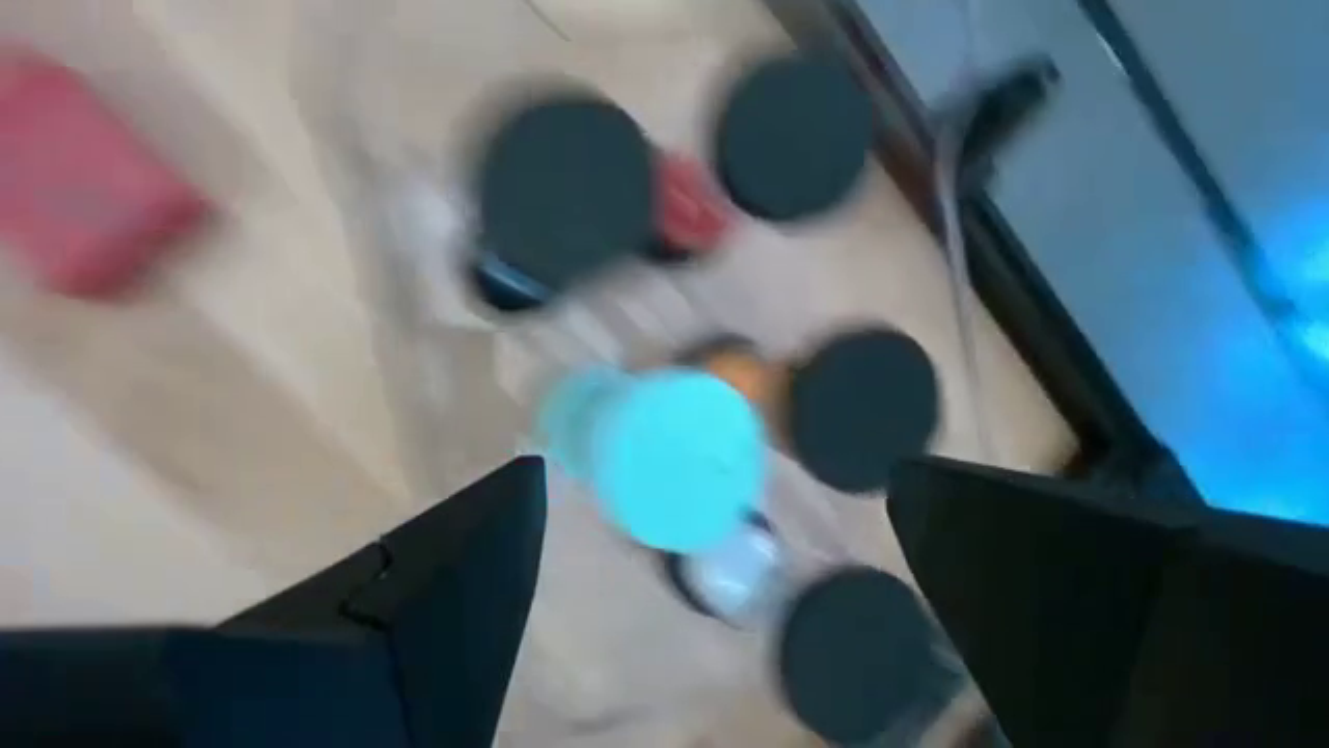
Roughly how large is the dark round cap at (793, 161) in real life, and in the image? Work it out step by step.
Actual size ≈ 4.2 cm
Edges: (793, 55), (793, 219)
Apparent size = 219 - 55 = 164 px
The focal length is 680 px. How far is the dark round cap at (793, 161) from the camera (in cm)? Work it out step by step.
Distance from the camera = focal length · actual size / apparent size = 680 · 4.2 / 164 = 17.4 cm
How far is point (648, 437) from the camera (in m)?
0.161
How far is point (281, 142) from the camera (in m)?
0.225
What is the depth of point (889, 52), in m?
0.278
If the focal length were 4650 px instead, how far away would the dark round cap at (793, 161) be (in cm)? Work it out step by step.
Distance from the camera = focal length · actual size / apparent size = 4650 · 4.2 / 164 = 119.1 cm
